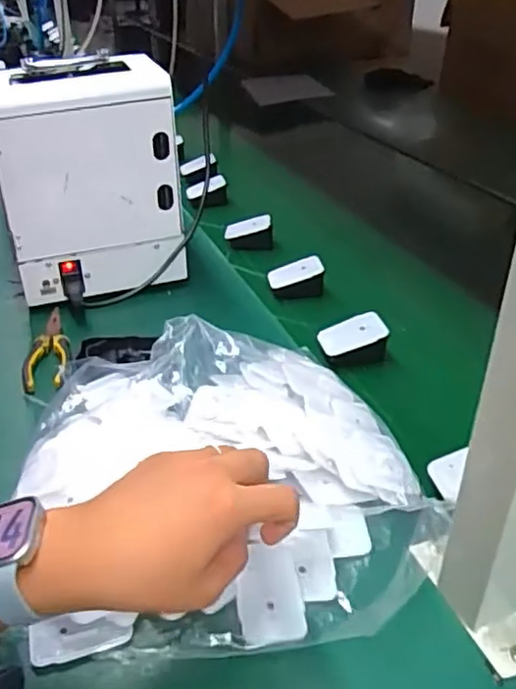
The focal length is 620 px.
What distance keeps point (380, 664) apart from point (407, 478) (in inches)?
6.01

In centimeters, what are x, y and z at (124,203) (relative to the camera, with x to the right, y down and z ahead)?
(-16.7, -17.5, 73.2)

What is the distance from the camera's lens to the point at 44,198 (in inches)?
27.31

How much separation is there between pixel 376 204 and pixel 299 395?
6.958 ft

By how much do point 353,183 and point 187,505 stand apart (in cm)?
236.6

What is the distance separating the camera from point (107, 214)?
0.732 metres

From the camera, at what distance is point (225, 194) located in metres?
1.063

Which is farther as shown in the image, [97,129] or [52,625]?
[97,129]

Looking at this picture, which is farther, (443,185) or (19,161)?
(443,185)

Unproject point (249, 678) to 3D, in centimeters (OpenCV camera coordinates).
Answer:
(-0.9, 21.1, 42.4)

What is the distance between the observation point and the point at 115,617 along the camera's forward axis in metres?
0.438

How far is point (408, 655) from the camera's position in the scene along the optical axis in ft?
1.442

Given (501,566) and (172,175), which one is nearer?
(501,566)

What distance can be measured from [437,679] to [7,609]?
0.269 m

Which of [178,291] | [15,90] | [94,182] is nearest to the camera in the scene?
[15,90]

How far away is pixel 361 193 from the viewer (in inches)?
101.08

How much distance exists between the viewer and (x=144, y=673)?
0.420m

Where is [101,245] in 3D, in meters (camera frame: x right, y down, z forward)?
(-0.198, -0.125, 0.747)

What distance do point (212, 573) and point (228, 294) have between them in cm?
50.5

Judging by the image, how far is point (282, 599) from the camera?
45.5 cm

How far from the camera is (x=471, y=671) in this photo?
0.434 metres

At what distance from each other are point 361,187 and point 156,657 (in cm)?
234.2

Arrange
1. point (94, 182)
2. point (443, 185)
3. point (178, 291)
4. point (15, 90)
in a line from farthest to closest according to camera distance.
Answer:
1. point (443, 185)
2. point (178, 291)
3. point (94, 182)
4. point (15, 90)
